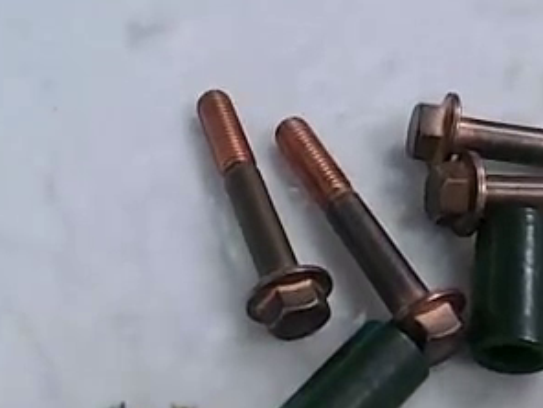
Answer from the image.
Operator: How far does the surface at (x=98, y=160) lie from the point of view of this shot, in cm? Format: JSON
Robot: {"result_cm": 22.7}
Operator: Out of the surface at (x=224, y=98) and the surface at (x=41, y=361), which is closer in? Format: JSON
Robot: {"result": "surface at (x=41, y=361)"}
Operator: Does the surface at (x=483, y=131) appear deeper in the image than the surface at (x=334, y=388)? Format: JSON
Robot: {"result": true}
Operator: Any idea how far the surface at (x=285, y=124) is from the surface at (x=41, y=361), in cm? Format: JSON
Robot: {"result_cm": 8.8}
